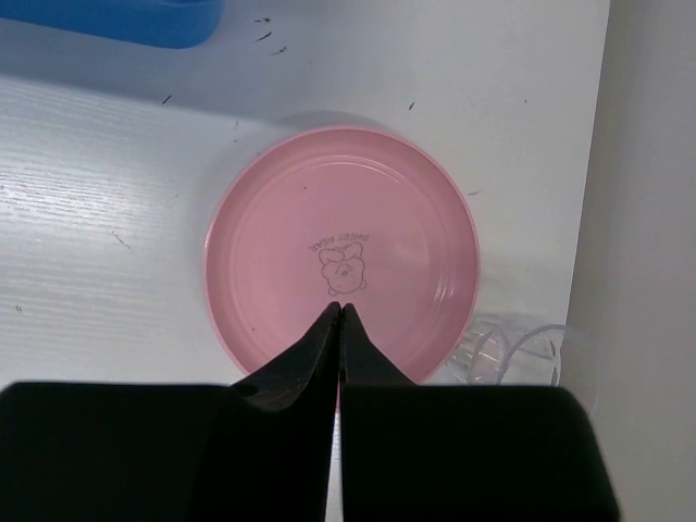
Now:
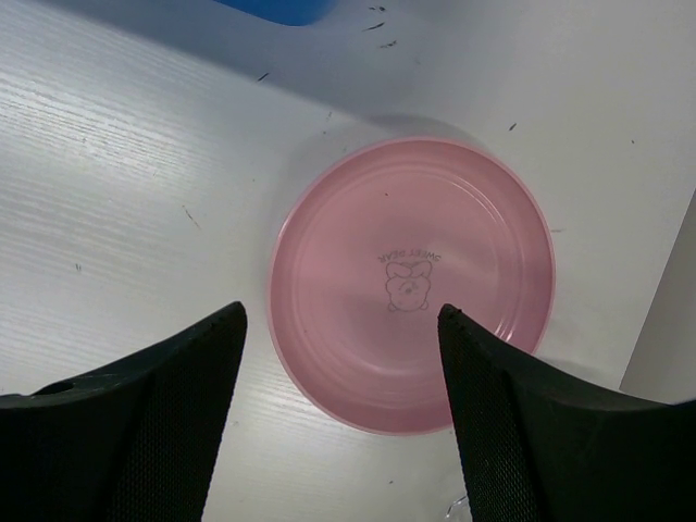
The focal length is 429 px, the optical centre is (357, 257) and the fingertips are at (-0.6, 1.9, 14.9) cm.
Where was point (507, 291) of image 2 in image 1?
[437, 258]
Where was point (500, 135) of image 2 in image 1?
[401, 115]
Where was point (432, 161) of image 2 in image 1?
[340, 149]
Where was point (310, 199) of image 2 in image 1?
[230, 204]
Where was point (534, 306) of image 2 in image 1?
[464, 269]
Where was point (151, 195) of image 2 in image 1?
[79, 227]
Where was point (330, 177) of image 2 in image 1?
[245, 180]
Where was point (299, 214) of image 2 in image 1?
[222, 221]
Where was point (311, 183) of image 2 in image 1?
[227, 188]
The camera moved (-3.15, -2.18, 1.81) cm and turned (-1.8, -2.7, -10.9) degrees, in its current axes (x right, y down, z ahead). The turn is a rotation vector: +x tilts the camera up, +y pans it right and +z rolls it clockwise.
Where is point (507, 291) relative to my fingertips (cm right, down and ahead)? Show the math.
In image 1: (437, 258)
Lens distortion: small
With the camera's turn undone = (437, 258) rotated by (1.8, 2.7, 10.9) degrees = (458, 262)
Disparity in x = 458 − 507 = -49 px
Pixels from centre = 458 − 357 = 101 px
Depth = (focal length × move right − pixels from centre × move ahead) ÷ disparity = (429 × (-3.15) − 101 × 1.81) ÷ (-49) = (-1351.35 − 182.81) ÷ (-49) = -1534.16 ÷ (-49) = 31.3 cm
Right of the camera = (x − centre x) × depth ÷ focal length = (507 − 357) × 31.3 ÷ 429 = 10.9 cm
Down from the camera = (y − centre y) × depth ÷ focal length = (291 − 257) × 31.3 ÷ 429 = 2.5 cm
From the fingertips = (right, down, depth) − fingertips = (10.9, 2.5, 31.3) − (-0.6, 1.9, 14.9) = (11.5, 0.6, 16.4) cm
Would closing now pinch that exact spot? no
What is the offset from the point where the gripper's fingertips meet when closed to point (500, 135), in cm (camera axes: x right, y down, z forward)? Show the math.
In image 1: (401, 115)
Lens distortion: small
With the camera's turn undone = (401, 115) rotated by (1.8, 2.7, 10.9) degrees = (450, 112)
Disparity in x = 450 − 500 = -50 px
Pixels from centre = 450 − 357 = 93 px
Depth = (focal length × move right − pixels from centre × move ahead) ÷ disparity = (429 × (-3.15) − 93 × 1.81) ÷ (-50) = (-1351.35 − 168.33) ÷ (-50) = -1519.68 ÷ (-50) = 30.4 cm
Right of the camera ≈ 10.2 cm
Down from the camera ≈ -8.8 cm
From the fingertips = (right, down, depth) − fingertips = (10.2, -8.8, 30.4) − (-0.6, 1.9, 14.9) = (10.8, -10.7, 15.5) cm
Would closing now pinch that exact spot? no
